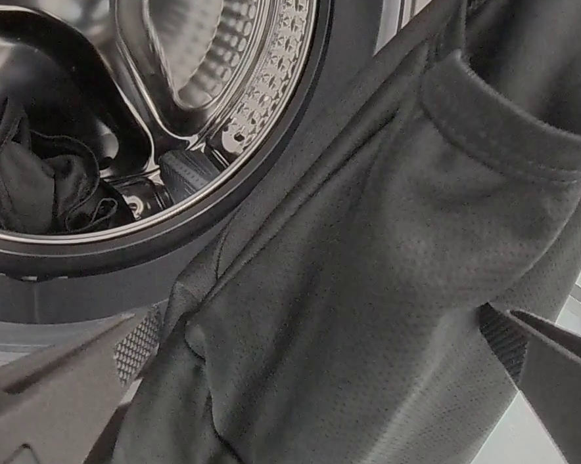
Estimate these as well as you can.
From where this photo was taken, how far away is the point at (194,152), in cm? 45 cm
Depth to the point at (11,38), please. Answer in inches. 10 in
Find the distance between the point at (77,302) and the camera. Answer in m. 0.19 m
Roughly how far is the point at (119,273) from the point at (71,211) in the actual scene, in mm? 79 mm
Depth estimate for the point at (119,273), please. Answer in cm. 22 cm
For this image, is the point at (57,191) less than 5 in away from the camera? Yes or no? no
